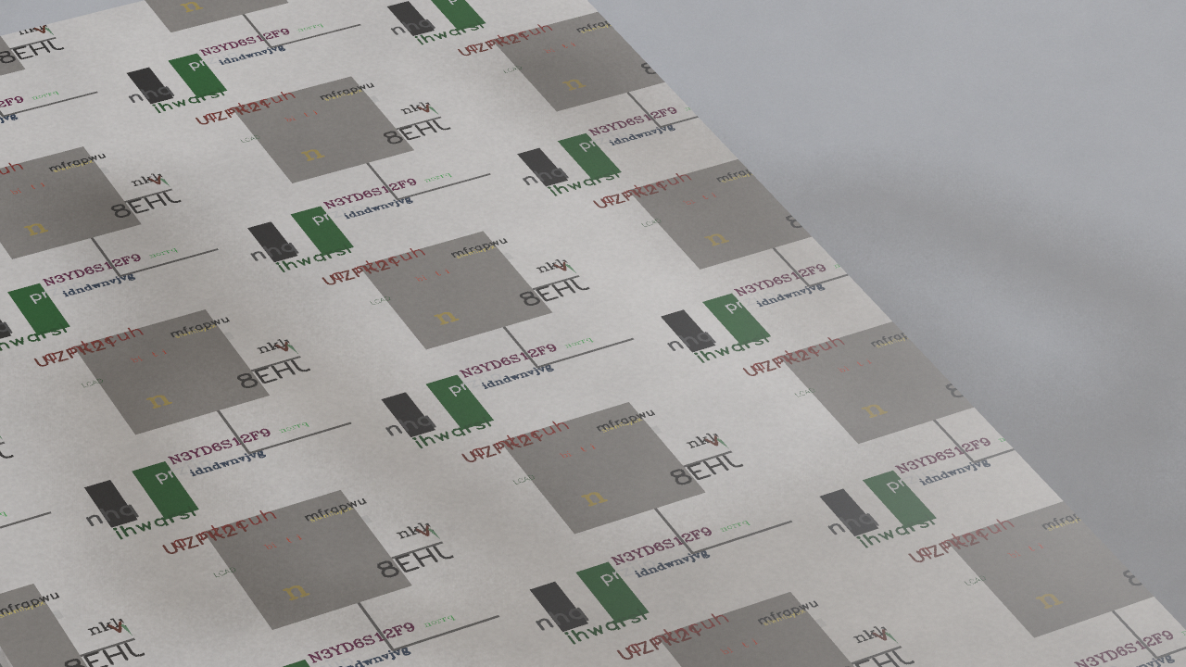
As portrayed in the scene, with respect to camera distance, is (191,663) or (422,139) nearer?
(191,663)

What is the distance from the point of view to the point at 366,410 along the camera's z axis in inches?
25.91

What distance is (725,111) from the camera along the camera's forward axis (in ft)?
2.448

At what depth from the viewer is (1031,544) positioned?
0.639m

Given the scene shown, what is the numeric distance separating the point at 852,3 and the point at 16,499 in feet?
0.697

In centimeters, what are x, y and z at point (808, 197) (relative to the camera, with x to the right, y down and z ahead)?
(3.7, -2.4, 72.6)

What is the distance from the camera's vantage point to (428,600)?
24.53 inches

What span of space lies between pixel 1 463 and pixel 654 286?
0.371 ft

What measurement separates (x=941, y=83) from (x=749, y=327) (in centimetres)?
9.6

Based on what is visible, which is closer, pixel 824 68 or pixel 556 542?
pixel 556 542

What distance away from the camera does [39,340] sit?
66.9cm

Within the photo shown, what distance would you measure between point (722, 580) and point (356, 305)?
0.286ft

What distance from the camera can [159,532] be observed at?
24.92 inches

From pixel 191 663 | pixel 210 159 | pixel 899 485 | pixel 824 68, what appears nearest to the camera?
pixel 191 663

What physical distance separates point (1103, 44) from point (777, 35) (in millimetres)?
60

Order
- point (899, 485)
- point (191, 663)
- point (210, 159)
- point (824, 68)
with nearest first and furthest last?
point (191, 663) → point (899, 485) → point (210, 159) → point (824, 68)

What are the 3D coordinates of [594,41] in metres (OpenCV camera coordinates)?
(0.000, -0.052, 0.744)

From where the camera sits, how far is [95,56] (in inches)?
28.87

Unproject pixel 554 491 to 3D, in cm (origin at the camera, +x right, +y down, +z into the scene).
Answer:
(-0.6, 2.4, 64.4)

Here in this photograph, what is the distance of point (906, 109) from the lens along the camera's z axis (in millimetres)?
749

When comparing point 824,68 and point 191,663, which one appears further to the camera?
point 824,68

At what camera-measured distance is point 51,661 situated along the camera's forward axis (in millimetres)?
609

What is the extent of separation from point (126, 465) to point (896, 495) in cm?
11.9
